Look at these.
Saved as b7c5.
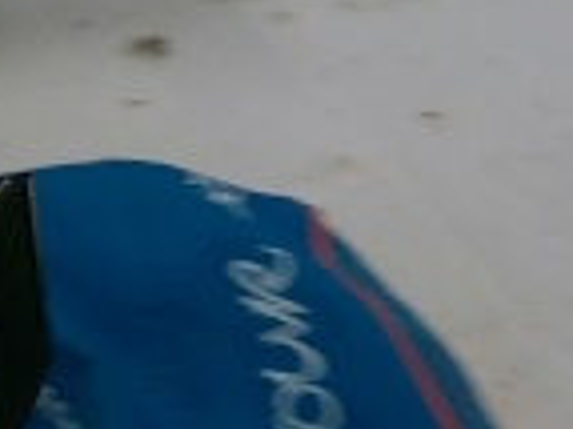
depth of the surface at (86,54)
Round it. 18 in.
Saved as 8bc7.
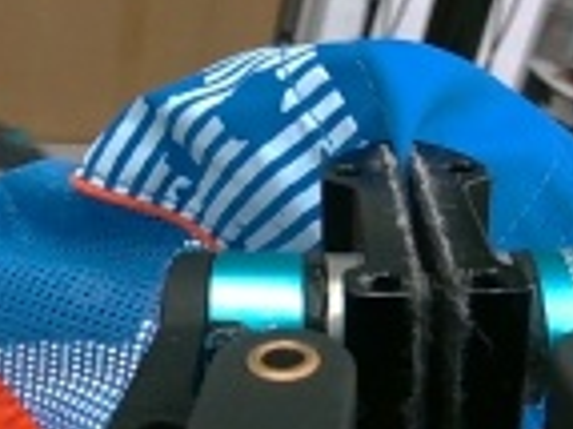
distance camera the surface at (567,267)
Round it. 3 in.
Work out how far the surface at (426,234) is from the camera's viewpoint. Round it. 4 in.
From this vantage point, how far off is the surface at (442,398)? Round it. 3 in.
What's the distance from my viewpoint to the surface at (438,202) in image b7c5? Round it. 13 in.
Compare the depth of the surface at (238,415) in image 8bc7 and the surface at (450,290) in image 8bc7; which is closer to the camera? The surface at (238,415) in image 8bc7.
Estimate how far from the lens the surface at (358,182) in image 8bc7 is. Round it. 5 in.
